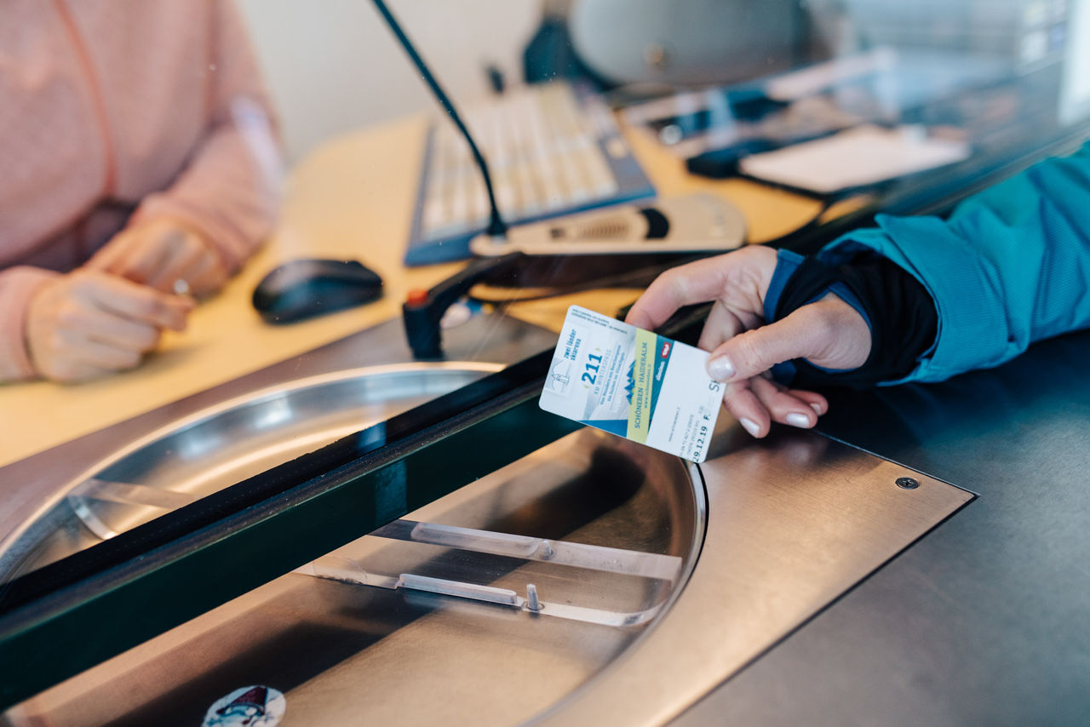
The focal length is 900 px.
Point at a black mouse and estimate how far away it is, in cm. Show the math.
Pixel: (314, 289)
Edge pixels: (254, 299), (381, 279)
Size in pixels = √((381 - 254)² + (299 - 279)²) = 129 px
Real size ≈ 9.2 cm
Distance = focal length × real size / size in pixels = 900 × 9.2 / 129 = 64.2 cm
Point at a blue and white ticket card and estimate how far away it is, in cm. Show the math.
Pixel: (633, 384)
Edge pixels: (556, 349), (713, 423)
Size in pixels = √((713 - 556)² + (423 - 349)²) = 174 px
Real size ≈ 9.2 cm
Distance = focal length × real size / size in pixels = 900 × 9.2 / 174 = 47.6 cm
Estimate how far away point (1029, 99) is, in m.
0.789
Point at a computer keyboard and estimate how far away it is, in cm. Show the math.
Pixel: (524, 167)
Edge pixels: (415, 213), (617, 130)
Size in pixels = √((617 - 415)² + (213 - 130)²) = 218 px
Real size ≈ 19.7 cm
Distance = focal length × real size / size in pixels = 900 × 19.7 / 218 = 81.3 cm
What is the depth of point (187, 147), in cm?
83.1
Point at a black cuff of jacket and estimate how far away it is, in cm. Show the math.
Pixel: (880, 310)
Edge pixels: (786, 283), (932, 345)
Size in pixels = √((932 - 786)² + (345 - 283)²) = 159 px
Real size ≈ 9.0 cm
Distance = focal length × real size / size in pixels = 900 × 9.0 / 159 = 50.9 cm
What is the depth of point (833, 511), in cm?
44.4
